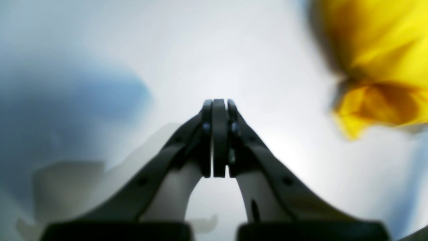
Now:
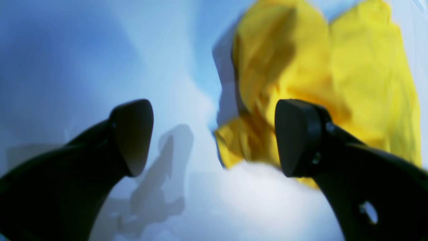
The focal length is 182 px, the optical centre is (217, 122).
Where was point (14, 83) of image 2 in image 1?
out of view
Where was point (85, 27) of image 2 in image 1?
out of view
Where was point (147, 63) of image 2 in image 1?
out of view
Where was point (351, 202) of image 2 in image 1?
on the gripper
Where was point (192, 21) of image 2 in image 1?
out of view
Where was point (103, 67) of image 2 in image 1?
out of view
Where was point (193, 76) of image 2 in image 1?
out of view
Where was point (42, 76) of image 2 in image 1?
out of view
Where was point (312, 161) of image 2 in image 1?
on the gripper
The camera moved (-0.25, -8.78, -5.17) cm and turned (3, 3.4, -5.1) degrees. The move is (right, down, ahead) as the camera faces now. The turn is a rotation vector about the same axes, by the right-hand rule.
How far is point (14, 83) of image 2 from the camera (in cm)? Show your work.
Match in image 1: out of view, so can't triangulate
Estimated depth ≈ 15.4 cm
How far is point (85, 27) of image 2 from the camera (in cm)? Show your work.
Match in image 1: out of view, so can't triangulate
Estimated depth ≈ 17.0 cm
